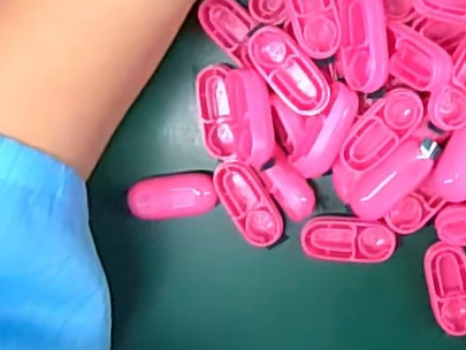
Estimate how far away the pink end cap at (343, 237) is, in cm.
24.3
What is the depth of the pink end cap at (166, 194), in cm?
24.6
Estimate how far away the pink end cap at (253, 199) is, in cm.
24.4
